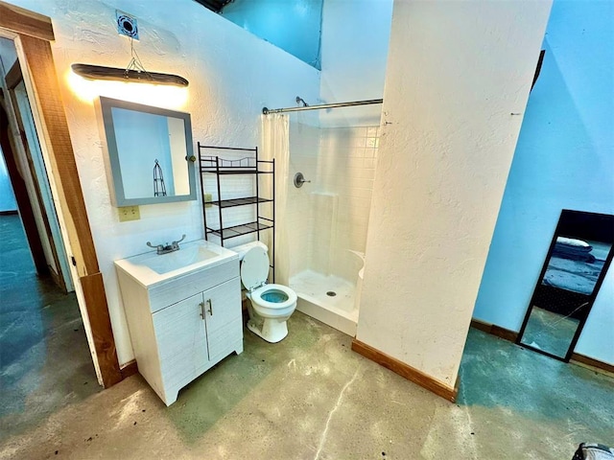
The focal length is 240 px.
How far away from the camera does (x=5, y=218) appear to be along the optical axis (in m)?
5.10

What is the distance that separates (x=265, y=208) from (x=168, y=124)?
40.3 inches

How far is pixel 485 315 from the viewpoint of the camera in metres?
2.15

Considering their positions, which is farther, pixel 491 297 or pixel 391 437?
pixel 491 297

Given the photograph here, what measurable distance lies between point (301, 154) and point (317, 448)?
2.35 m

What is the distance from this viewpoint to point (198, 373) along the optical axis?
1.55 meters

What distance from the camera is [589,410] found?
1.49m

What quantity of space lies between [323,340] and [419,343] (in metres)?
0.75

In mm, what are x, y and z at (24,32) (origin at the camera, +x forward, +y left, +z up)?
(1020, 1183, 830)

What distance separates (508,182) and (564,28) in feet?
3.24

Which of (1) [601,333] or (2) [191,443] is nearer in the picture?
(2) [191,443]

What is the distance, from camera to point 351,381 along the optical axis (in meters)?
1.65

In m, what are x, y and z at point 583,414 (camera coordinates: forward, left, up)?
(1.47, -1.67, -1.11)

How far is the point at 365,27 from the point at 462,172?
75.1 inches

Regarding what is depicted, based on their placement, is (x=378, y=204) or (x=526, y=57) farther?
(x=378, y=204)

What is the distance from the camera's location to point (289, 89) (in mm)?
2297

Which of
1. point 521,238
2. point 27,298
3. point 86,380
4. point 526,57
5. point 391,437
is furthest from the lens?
point 27,298

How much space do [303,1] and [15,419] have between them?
3.85m

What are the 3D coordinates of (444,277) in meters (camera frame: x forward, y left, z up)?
(1.44, -0.81, -0.28)

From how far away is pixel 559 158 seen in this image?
1688mm

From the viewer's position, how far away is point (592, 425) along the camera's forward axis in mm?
1403

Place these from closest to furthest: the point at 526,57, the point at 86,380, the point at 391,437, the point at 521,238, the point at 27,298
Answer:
the point at 526,57 → the point at 391,437 → the point at 86,380 → the point at 521,238 → the point at 27,298

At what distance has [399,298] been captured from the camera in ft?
5.31
